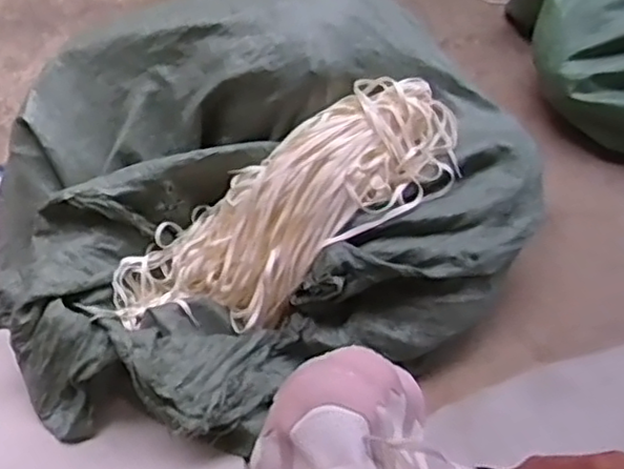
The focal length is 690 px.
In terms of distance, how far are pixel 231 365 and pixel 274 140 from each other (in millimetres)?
330

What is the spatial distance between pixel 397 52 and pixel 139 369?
0.581 metres

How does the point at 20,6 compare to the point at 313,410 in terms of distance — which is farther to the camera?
the point at 20,6

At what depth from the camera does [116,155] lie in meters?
0.994

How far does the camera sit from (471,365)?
1.046 m

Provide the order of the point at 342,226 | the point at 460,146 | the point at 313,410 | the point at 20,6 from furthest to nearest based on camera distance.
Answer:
the point at 20,6
the point at 460,146
the point at 342,226
the point at 313,410

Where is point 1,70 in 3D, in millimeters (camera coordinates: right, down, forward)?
(-660, -348, 1411)

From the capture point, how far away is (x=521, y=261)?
1130 mm

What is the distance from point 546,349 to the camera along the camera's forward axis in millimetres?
1052

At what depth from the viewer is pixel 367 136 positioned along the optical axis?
37.19 inches

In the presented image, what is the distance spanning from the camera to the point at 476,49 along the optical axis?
1585mm

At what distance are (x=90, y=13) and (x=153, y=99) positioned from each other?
692mm

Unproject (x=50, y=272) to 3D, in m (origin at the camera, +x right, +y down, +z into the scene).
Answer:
(-0.366, 0.054, 0.938)

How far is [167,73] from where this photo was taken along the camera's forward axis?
1002 millimetres

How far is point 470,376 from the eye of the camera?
1027 millimetres

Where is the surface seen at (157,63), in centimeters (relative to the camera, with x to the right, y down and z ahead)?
(-22.9, -25.3, 100.3)

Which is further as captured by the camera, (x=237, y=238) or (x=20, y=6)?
(x=20, y=6)

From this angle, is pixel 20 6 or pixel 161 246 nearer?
pixel 161 246

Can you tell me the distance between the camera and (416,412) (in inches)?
26.56

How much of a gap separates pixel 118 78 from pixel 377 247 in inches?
18.12

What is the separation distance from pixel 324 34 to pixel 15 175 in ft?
1.666

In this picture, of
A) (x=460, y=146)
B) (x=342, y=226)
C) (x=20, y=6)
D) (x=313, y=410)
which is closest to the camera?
(x=313, y=410)

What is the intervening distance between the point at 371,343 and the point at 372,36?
43.7cm
